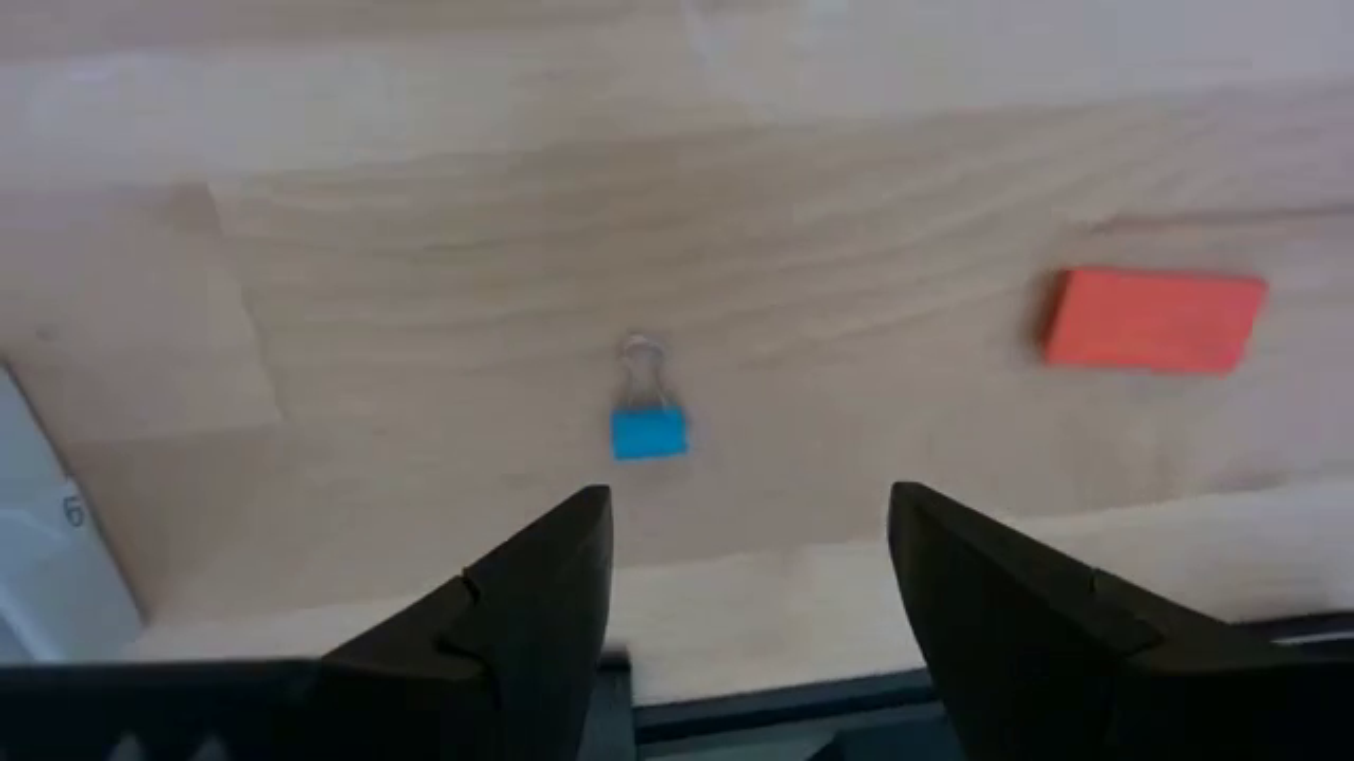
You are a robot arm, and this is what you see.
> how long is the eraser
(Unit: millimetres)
46 millimeters or so.
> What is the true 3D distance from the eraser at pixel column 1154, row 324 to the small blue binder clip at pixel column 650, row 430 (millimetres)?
Roughly 106 millimeters in a straight line.
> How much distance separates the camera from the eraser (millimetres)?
Around 140 millimeters.
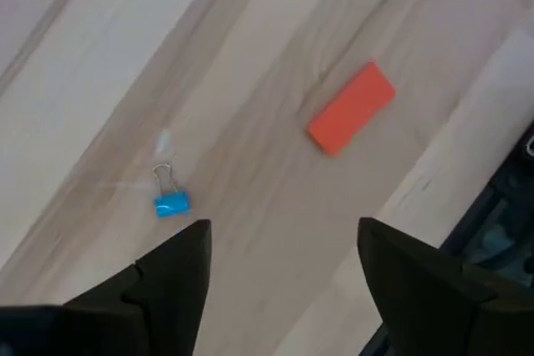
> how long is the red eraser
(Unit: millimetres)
48 millimeters or so.
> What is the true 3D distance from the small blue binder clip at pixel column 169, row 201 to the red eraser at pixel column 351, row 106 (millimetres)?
Roughly 99 millimeters in a straight line.
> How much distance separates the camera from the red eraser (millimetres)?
Around 166 millimeters.
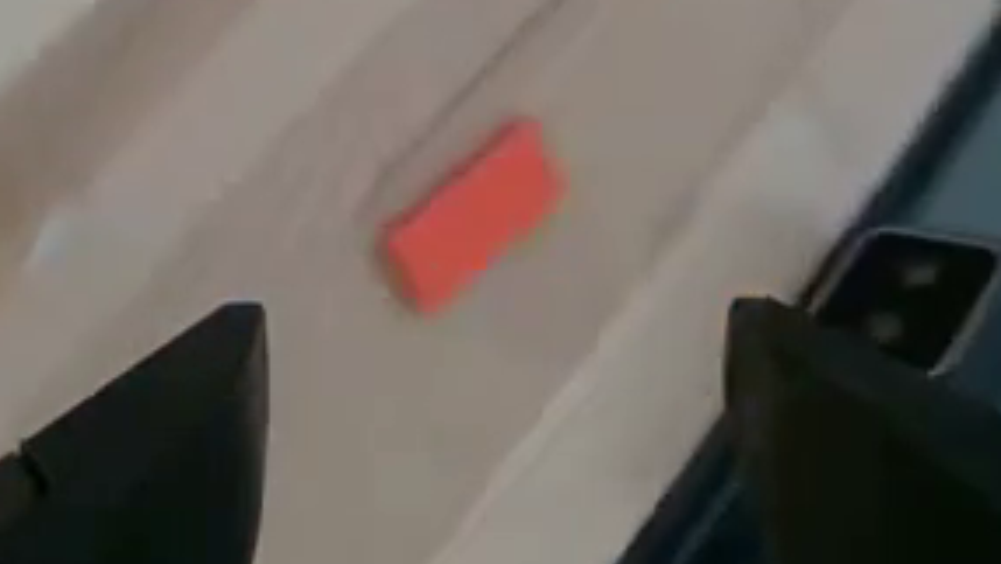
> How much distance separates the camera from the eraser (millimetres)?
Around 254 millimeters.
